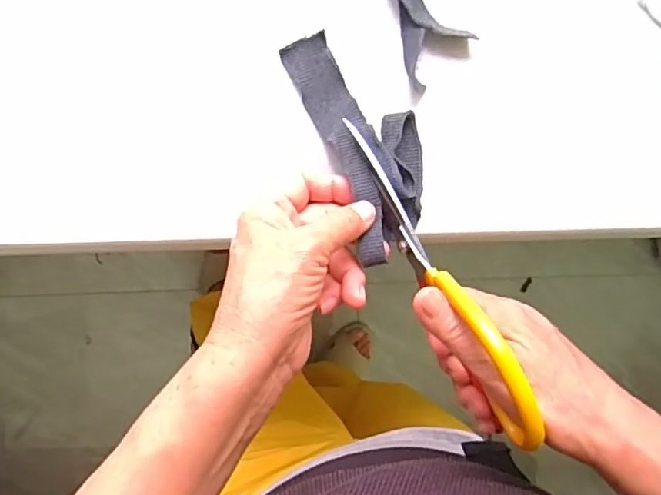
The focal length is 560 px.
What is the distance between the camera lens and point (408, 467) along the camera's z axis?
0.31m

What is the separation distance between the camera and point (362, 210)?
0.33 m

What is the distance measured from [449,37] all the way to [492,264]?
1.08 meters

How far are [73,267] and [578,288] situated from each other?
117.0 cm

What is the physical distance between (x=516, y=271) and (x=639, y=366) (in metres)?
0.41

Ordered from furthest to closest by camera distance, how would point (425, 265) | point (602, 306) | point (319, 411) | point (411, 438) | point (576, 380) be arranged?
point (602, 306) → point (319, 411) → point (411, 438) → point (425, 265) → point (576, 380)

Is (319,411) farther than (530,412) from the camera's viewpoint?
Yes

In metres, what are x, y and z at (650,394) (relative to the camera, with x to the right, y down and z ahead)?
(0.820, 0.376, 1.473)

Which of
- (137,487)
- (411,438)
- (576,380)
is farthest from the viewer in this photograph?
(411,438)

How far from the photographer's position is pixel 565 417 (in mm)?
273

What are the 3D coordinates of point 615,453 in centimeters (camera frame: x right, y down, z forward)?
(13.3, 9.6, 26.9)

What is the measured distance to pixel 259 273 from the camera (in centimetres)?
27.9

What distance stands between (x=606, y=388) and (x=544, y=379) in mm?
31

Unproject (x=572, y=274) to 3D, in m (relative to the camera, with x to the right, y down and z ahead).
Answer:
(0.587, 0.065, 1.384)

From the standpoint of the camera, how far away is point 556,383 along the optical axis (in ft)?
0.92

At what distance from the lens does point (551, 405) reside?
0.28 metres

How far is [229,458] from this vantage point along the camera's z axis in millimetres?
281

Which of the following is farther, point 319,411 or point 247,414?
point 319,411

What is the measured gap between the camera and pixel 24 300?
1.19 metres

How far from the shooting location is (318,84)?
1.157ft

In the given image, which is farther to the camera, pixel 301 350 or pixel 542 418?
pixel 301 350

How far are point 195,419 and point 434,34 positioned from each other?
0.27m

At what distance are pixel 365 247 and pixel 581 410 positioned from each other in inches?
5.39
